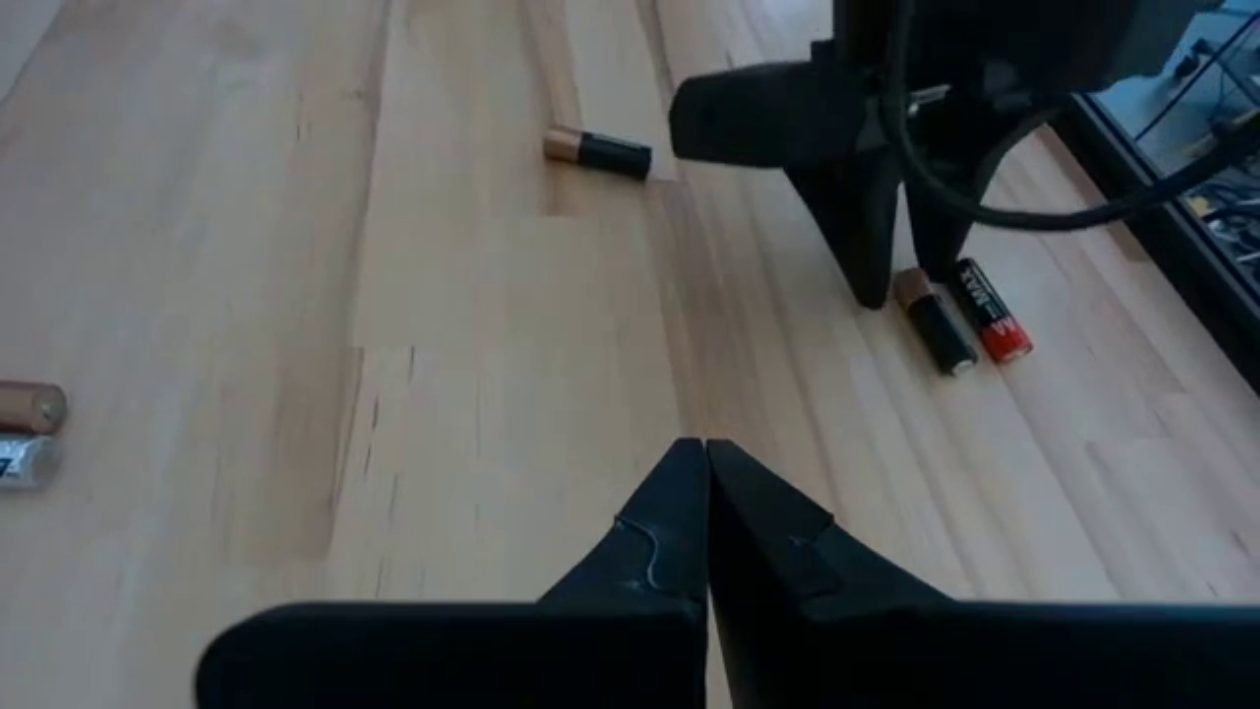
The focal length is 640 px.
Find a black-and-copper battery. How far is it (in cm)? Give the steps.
Location: (951, 353)
Edge pixels: (901, 272), (963, 370)
Size in the image = √((963 − 901)² + (370 − 272)²) = 116 px
Real size ≈ 5.0 cm
Distance from the camera = focal length × real size ÷ size in the image = 640 × 5.0 ÷ 116 = 27.6 cm
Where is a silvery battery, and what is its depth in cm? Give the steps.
Location: (28, 453)
Edge pixels: (28, 438), (28, 487)
Size in the image = 487 − 438 = 49 px
Real size ≈ 1.3 cm
Distance from the camera = focal length × real size ÷ size in the image = 640 × 1.3 ÷ 49 = 17.0 cm
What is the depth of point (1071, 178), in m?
0.361
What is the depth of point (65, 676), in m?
0.153
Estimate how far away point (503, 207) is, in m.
0.267
